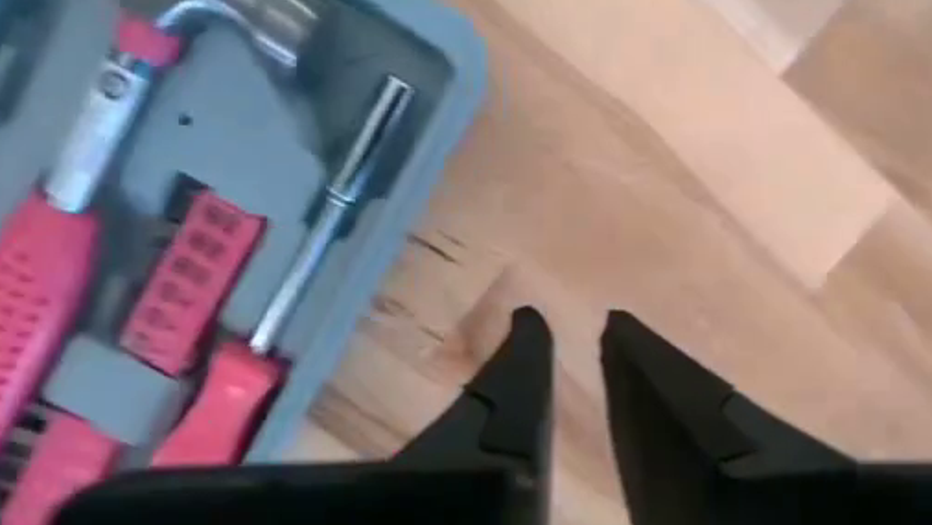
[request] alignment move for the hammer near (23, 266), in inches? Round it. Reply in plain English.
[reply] The offset is 5 in left and 0 in up.
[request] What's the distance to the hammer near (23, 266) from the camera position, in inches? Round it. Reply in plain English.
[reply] Maybe 6 in.
